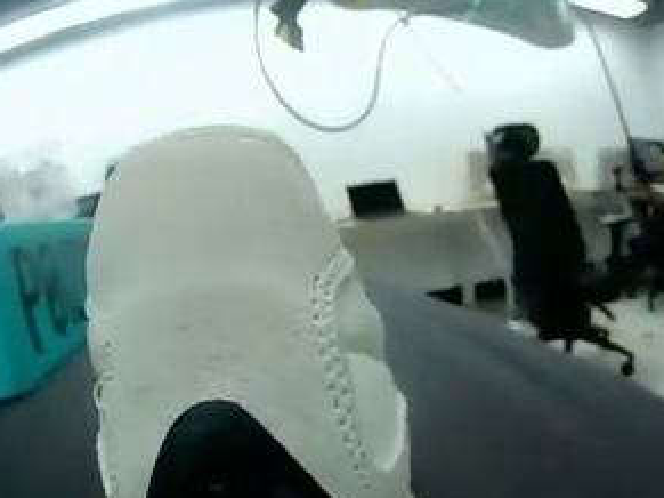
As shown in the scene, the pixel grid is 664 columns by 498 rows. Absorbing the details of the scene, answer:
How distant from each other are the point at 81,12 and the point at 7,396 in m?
3.077

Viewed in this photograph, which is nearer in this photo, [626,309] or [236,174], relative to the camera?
[236,174]

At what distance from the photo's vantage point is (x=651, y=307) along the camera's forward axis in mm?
2740

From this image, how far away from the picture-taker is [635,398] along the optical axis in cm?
19.7

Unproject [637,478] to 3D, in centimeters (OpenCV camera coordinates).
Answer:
(11.6, 7.6, 13.6)

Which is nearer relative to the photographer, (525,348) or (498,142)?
(525,348)

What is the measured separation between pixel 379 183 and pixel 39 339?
2.820m

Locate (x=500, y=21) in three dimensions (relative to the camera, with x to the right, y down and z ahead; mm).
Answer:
(297, -407, 745)

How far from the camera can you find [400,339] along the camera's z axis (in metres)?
0.358

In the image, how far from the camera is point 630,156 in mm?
3785

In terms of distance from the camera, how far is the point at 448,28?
343.4cm

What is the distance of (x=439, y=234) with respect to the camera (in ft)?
11.115

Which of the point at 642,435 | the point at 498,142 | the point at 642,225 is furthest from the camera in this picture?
the point at 642,225

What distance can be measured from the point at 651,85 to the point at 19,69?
17.976 ft

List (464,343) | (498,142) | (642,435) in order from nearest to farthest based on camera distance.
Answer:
(642,435), (464,343), (498,142)

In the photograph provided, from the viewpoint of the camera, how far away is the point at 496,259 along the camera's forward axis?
11.487 ft

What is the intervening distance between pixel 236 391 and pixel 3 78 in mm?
3846

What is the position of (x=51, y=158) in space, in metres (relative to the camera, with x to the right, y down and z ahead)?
(-1.887, -0.700, 2.888)

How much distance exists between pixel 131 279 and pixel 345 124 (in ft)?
10.814

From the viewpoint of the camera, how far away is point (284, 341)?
77 millimetres

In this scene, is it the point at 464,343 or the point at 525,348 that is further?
the point at 464,343

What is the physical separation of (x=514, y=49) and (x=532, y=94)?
40.5 cm

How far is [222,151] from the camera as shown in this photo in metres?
0.084
